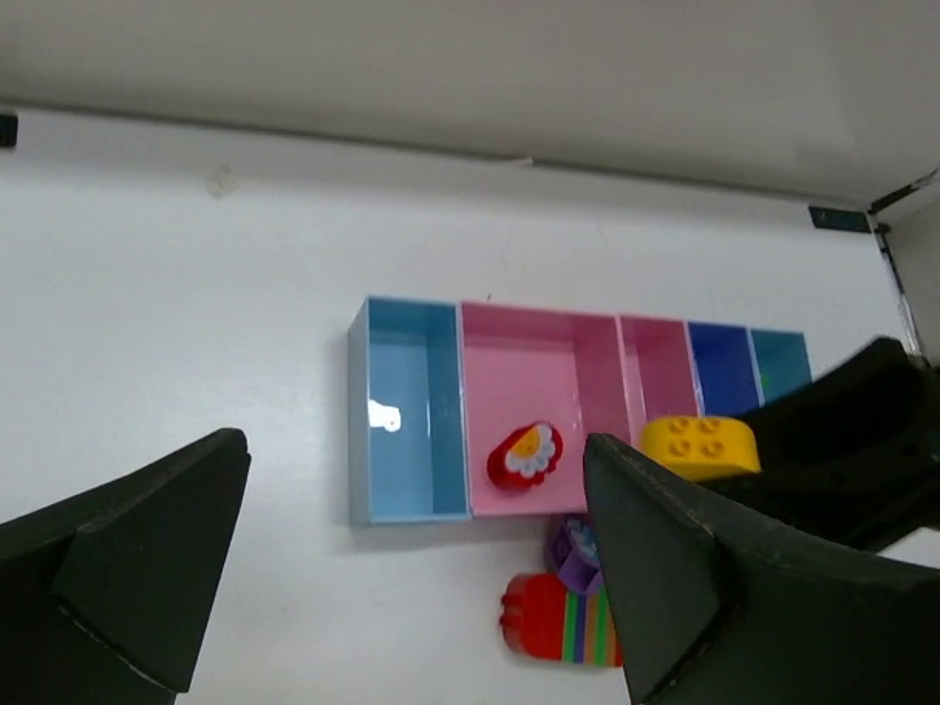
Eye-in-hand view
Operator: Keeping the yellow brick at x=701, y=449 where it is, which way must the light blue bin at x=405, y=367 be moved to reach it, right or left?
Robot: right
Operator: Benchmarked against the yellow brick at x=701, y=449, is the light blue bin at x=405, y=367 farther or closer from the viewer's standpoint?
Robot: farther
